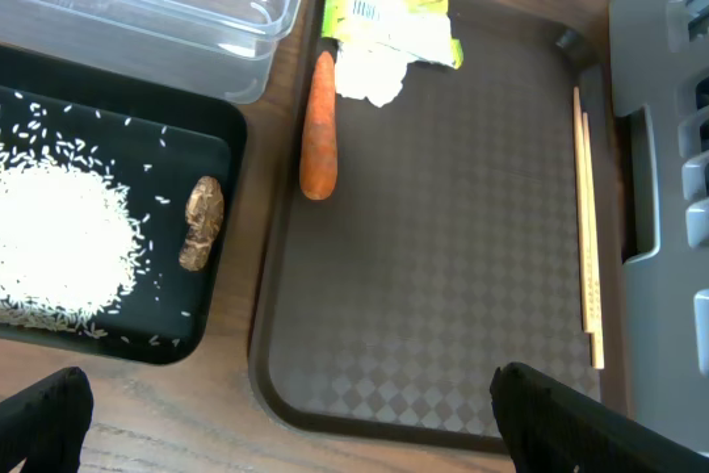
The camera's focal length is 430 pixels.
Input: Would the hand remain short of the carrot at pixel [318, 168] following a 20 cm forward move along its axis? Yes or no?
Output: Yes.
Input: How far is the carrot displaced sideways from the gripper fingers? No need to be exact. Use a full sentence.
Output: Lining my fingers up with the carrot takes a sideways move of 2 cm right.
